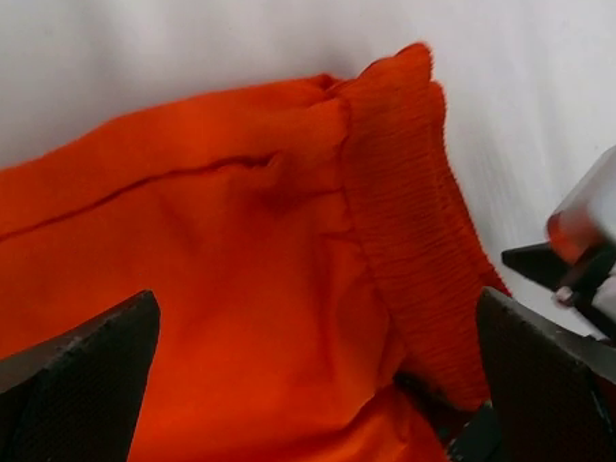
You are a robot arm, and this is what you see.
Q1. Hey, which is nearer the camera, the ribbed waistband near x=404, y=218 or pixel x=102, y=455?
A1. Pixel x=102, y=455.

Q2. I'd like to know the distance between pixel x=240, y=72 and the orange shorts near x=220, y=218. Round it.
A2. 7 cm.

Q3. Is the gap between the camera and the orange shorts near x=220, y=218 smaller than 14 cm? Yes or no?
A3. No.

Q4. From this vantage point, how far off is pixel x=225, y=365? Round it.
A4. 23 cm.

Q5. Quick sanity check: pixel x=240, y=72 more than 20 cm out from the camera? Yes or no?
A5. Yes.

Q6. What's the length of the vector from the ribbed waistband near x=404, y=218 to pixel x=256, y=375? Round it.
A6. 10 cm.

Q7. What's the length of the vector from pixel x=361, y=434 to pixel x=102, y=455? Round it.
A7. 16 cm.

